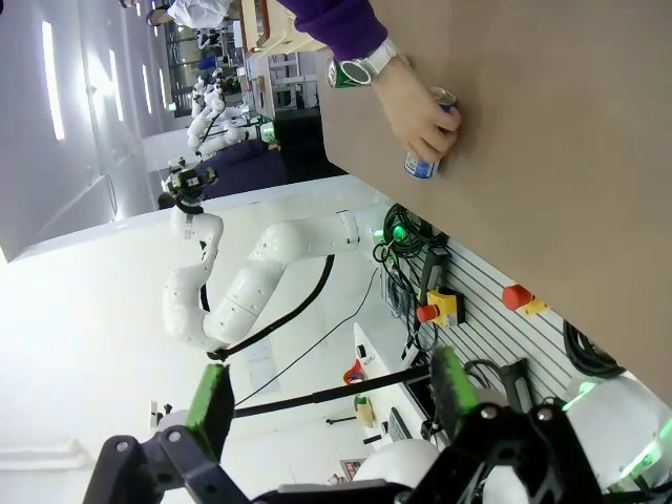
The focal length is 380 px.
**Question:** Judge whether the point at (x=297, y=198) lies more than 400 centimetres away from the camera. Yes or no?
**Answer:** no

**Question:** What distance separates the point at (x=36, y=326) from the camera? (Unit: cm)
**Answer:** about 173.7 centimetres

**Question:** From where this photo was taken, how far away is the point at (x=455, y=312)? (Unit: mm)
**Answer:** about 823 millimetres

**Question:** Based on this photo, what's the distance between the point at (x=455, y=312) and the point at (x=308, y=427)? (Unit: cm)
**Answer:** about 223.9 centimetres

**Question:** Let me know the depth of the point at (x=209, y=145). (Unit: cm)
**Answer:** about 281.8 centimetres

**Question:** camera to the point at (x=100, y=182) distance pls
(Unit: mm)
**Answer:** about 3300 millimetres

